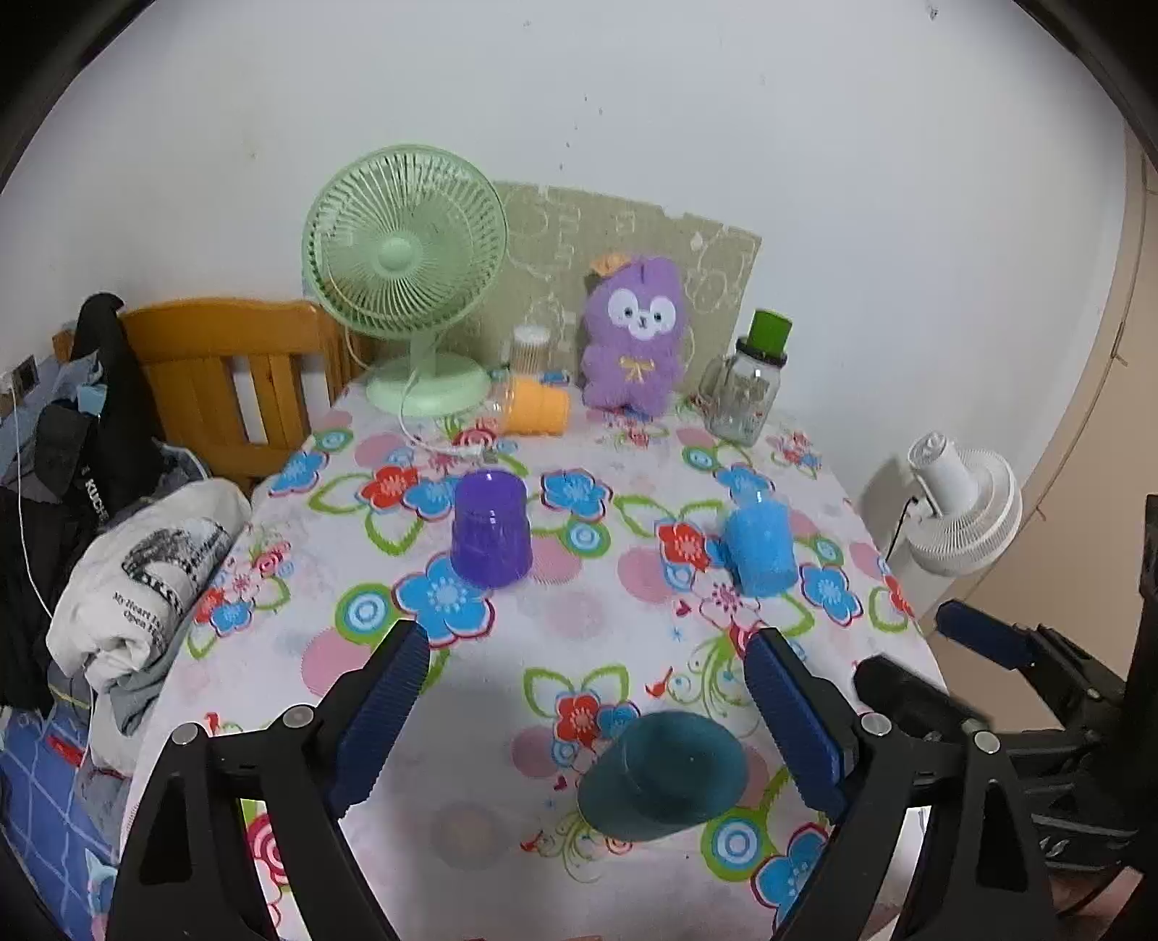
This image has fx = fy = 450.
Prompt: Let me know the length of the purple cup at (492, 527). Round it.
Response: around 9 centimeters

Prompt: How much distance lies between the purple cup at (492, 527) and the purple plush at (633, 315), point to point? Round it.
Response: around 37 centimeters

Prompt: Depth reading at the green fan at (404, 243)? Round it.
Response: around 34 centimeters

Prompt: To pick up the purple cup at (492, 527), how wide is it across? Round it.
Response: around 6 centimeters

